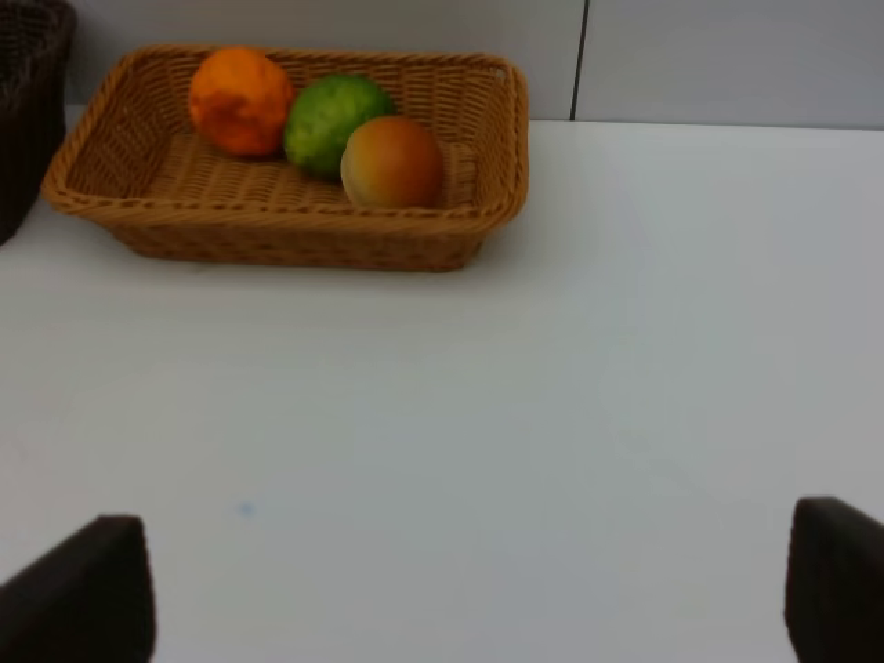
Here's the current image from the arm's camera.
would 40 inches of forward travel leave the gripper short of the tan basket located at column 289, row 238 Nope.
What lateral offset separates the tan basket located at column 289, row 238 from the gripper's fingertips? About 9.8 centimeters left.
